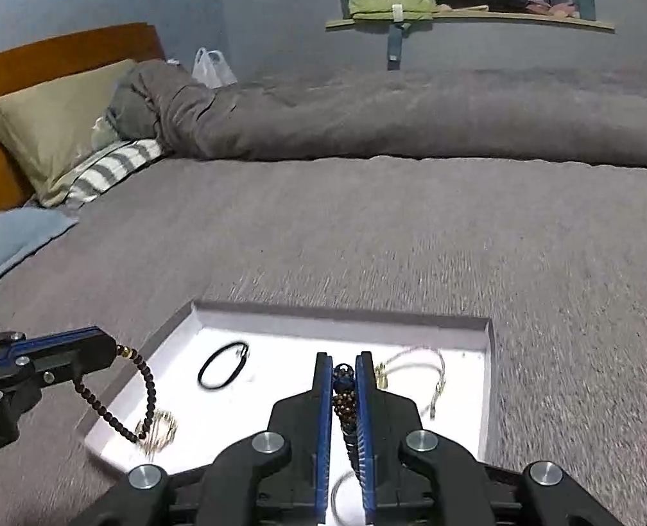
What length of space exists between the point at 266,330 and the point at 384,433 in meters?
0.287

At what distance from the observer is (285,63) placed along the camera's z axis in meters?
2.129

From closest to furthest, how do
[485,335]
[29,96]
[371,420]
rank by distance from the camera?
1. [371,420]
2. [485,335]
3. [29,96]

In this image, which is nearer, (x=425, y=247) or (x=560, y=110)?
(x=425, y=247)

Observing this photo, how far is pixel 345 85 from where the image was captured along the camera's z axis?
1064mm

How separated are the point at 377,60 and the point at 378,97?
1398 mm

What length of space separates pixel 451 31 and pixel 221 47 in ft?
4.319

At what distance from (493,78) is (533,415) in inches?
39.90

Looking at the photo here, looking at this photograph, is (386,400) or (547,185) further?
(547,185)

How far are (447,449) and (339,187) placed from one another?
606 mm

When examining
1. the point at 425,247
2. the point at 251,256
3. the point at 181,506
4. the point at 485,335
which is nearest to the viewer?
the point at 181,506

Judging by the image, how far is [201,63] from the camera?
182.7 cm

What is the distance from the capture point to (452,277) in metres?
0.394

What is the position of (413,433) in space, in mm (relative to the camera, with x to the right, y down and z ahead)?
(19, 37, 79)

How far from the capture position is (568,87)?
0.783 metres

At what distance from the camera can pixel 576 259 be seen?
1.223ft

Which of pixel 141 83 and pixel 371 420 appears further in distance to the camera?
pixel 141 83

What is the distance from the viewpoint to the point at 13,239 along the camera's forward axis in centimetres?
66.2

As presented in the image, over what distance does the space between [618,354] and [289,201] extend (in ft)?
1.713

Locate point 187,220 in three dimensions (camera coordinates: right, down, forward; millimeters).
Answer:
(-235, -74, 655)

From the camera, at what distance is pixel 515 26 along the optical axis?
1.605 m

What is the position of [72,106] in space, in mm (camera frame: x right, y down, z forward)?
(-785, -487, 978)

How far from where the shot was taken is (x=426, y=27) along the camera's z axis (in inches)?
70.32
